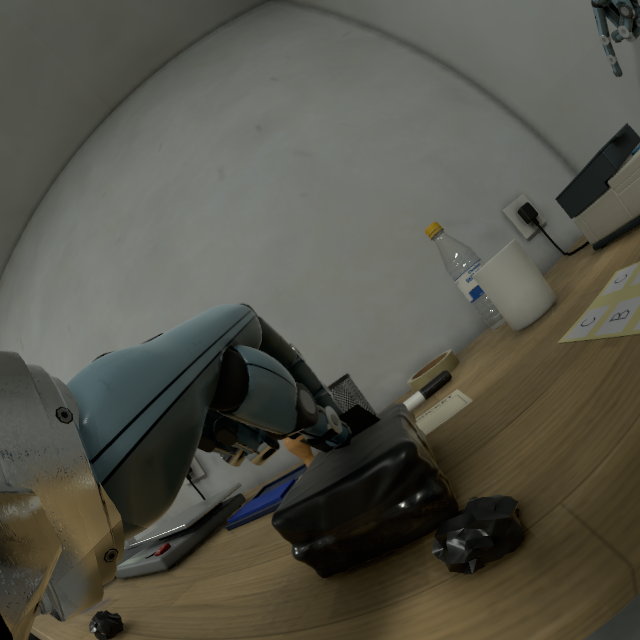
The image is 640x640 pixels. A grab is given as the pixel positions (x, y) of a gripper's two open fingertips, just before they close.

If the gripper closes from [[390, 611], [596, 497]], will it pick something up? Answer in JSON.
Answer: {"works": false, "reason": "slips"}

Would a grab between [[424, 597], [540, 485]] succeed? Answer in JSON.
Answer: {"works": true}

